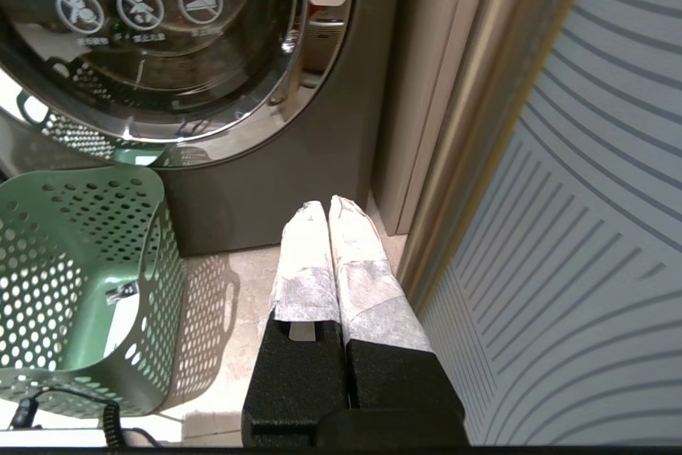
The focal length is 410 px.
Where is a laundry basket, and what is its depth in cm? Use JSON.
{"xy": [17, 332], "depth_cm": 69.9}
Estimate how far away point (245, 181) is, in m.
0.755
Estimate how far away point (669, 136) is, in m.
0.171
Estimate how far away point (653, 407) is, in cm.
20.0
